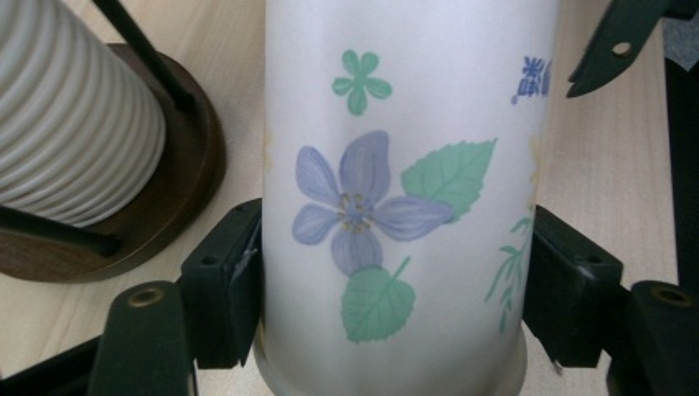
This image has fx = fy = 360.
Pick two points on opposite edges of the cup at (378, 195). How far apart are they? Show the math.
True span ≈ 4.5 cm
Edge pixels: (264, 192), (533, 201)
Span in the image = √((533 − 264)² + (201 − 192)²) = 269 px
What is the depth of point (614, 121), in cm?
15.8
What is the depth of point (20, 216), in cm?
9.7
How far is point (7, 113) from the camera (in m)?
0.09
